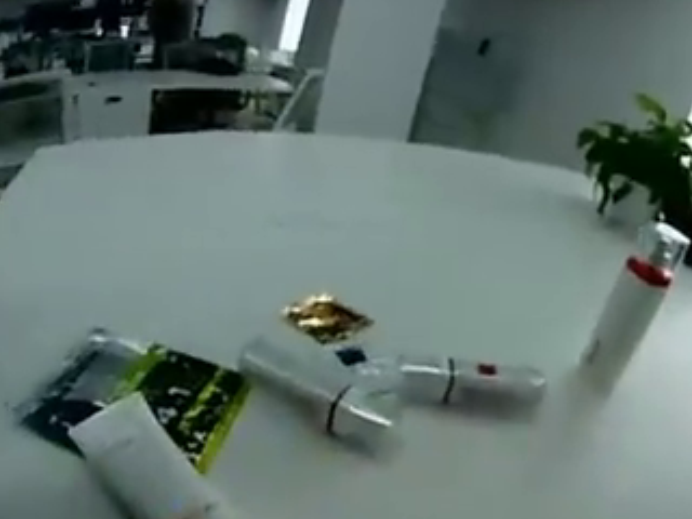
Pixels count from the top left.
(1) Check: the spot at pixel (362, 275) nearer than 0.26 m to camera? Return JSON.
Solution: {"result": false}
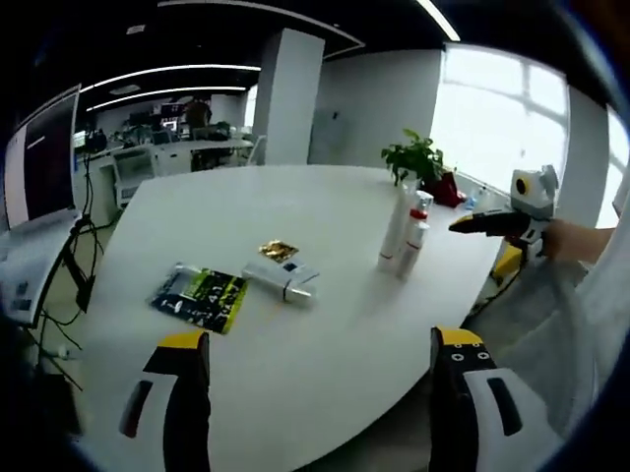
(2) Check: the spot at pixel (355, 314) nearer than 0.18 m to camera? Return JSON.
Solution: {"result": false}
